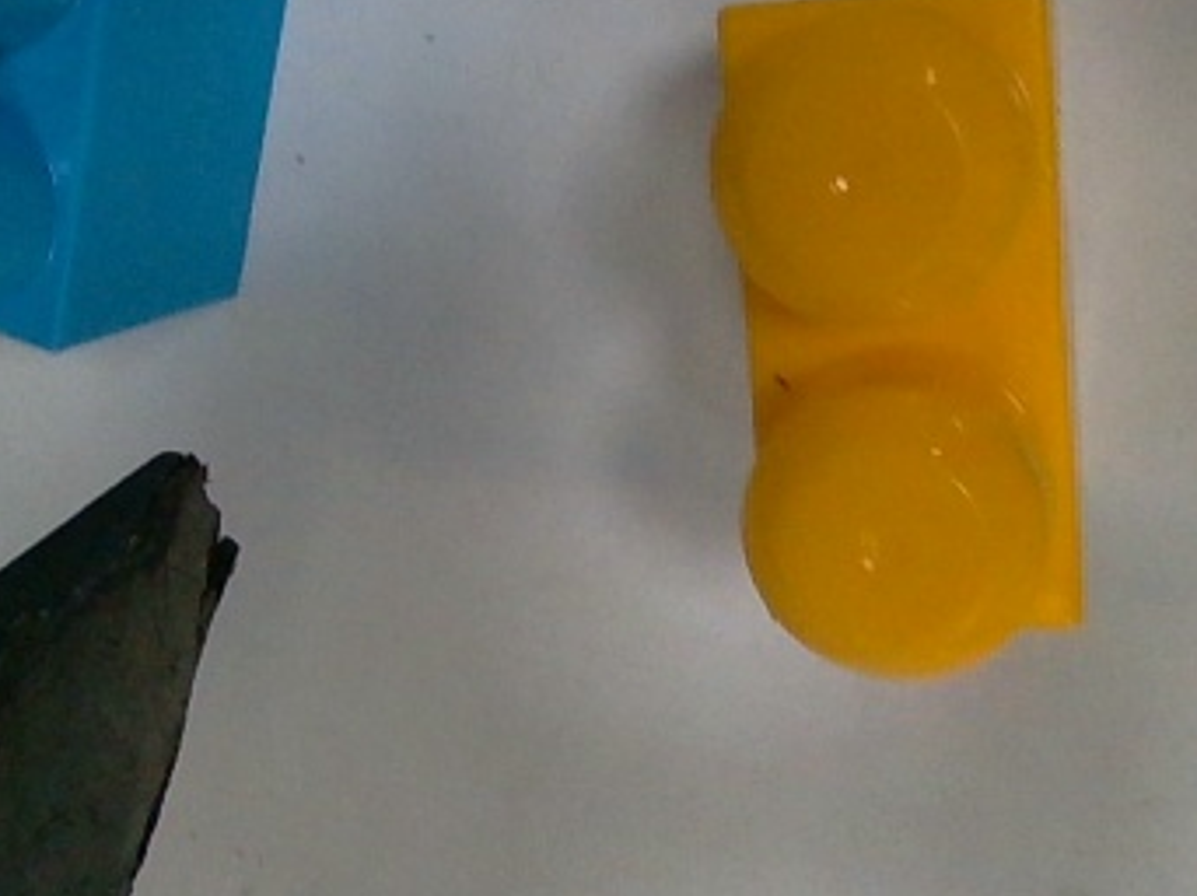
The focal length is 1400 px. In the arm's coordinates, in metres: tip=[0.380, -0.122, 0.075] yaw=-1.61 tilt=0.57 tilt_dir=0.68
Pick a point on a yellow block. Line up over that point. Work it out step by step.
Yellow block: at (887, 152)
Spot straight below the gripper: (843, 449)
Offset right in the image ≈ 0.004 m
Offset up in the image ≈ 0.025 m
Image right, in the arm's axes = (cos(yaw), sin(yaw)) = (cos(-1.61), sin(-1.61)) = (-0.039, -0.999)
Image up, in the arm's axes = (-sin(yaw), cos(yaw)) = (0.999, -0.039)
Move = offset right × image right + offset up × image up = 0.004 × (-0.039, -0.999) + 0.025 × (0.999, -0.039) = (0.025, -0.005) m
New position = tip + move = (0.380, -0.122) + (0.025, -0.005) = (0.405, -0.127) m
Length of the move = √(0.025² + (-0.005)²) = 0.025 m
Lined up to begin with (within 0.02 m)? 0.025 ≥ 0.02, so no
